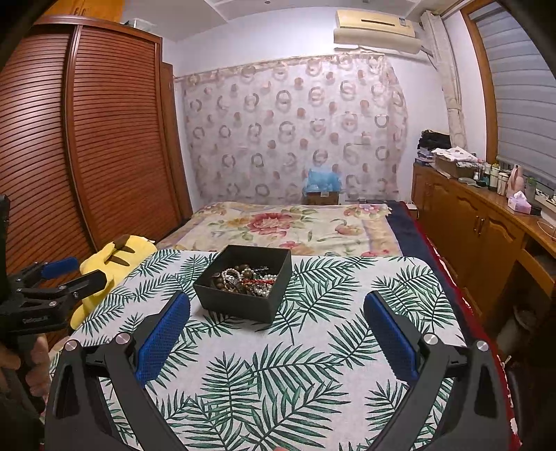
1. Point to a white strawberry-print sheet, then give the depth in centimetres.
This image doesn't seem to have a white strawberry-print sheet in it.
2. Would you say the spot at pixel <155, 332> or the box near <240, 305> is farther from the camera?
Out of the spot at pixel <155, 332> and the box near <240, 305>, the one further from the camera is the box near <240, 305>.
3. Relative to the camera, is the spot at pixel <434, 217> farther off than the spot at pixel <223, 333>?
yep
